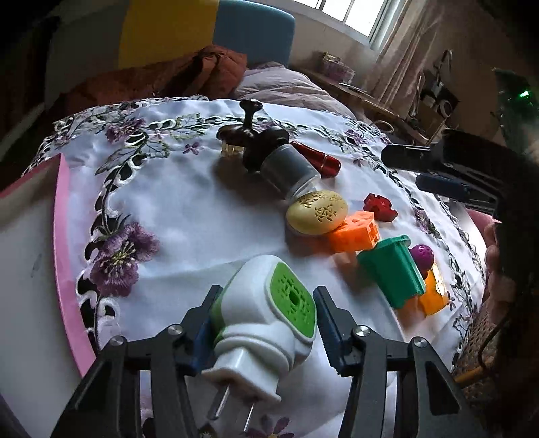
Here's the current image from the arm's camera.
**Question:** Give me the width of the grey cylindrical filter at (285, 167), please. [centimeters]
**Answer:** 4.7

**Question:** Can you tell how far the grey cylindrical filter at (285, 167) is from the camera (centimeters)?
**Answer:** 17.8

